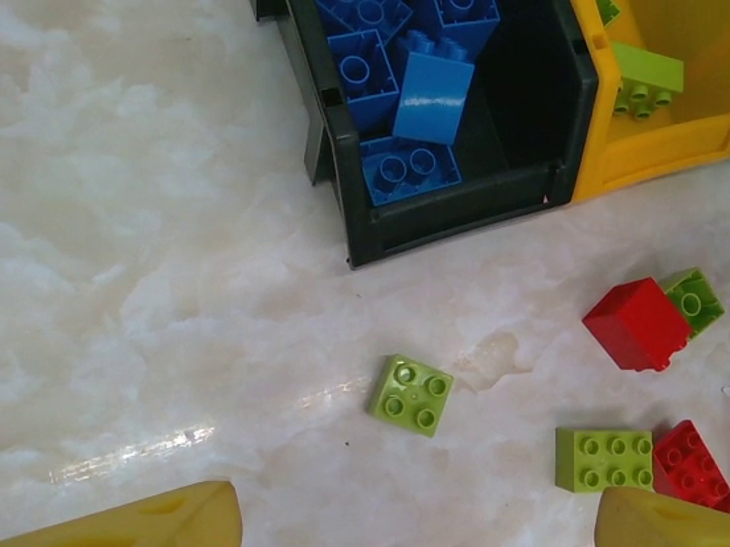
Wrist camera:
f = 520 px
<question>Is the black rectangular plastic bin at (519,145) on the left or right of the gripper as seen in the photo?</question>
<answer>Right</answer>
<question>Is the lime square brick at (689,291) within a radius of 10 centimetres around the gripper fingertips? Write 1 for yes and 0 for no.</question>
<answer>0</answer>
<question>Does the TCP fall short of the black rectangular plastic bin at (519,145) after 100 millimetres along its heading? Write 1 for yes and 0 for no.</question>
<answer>1</answer>
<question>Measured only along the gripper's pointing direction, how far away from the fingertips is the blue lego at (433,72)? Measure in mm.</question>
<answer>190 millimetres</answer>
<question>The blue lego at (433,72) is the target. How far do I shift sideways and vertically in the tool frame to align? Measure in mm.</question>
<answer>Right 6 millimetres / up 71 millimetres</answer>
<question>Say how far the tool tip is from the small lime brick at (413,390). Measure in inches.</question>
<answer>6.1 inches</answer>
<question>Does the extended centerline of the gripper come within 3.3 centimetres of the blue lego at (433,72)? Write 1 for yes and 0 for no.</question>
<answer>0</answer>
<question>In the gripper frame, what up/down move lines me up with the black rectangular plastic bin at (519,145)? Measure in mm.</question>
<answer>Up 35 millimetres</answer>
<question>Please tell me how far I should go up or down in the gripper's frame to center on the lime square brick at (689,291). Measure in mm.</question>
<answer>Down 45 millimetres</answer>
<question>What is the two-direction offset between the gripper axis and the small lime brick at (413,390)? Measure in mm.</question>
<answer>Left 2 millimetres / down 67 millimetres</answer>
